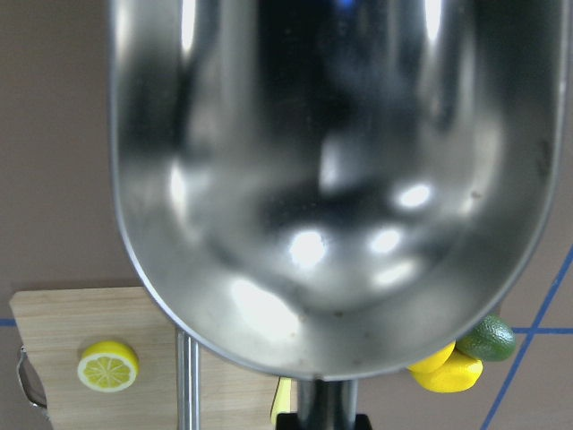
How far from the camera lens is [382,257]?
13.9 centimetres

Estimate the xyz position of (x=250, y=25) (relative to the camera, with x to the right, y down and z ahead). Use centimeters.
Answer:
(-1.1, -5.6, 12.3)

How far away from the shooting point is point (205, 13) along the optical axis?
120 millimetres

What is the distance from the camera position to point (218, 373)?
0.467 metres

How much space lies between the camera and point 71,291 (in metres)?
0.412

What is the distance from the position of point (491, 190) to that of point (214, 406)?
1.476 ft

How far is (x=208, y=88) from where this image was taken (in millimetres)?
129

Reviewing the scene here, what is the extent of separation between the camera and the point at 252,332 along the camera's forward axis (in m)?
0.122

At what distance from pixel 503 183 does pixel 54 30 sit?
32.8cm

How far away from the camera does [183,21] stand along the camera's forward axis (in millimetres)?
121

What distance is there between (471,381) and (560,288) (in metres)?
0.155

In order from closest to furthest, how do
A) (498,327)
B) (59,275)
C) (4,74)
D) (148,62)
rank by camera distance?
1. (148,62)
2. (4,74)
3. (59,275)
4. (498,327)

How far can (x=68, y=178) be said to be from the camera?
0.366 m

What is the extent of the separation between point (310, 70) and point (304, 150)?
0.025 meters

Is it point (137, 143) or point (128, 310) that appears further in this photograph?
point (128, 310)

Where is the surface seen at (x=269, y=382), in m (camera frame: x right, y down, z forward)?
(-0.022, 0.196, 0.483)

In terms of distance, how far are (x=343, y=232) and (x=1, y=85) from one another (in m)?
0.325

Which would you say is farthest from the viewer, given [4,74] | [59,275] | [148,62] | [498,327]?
[498,327]

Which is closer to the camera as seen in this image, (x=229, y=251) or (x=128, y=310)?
(x=229, y=251)

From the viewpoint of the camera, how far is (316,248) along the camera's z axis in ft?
0.453

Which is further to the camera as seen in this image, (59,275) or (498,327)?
(498,327)

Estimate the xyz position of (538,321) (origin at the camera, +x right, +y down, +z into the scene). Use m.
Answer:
(0.309, 0.133, 0.509)

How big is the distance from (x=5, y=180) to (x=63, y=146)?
0.062m
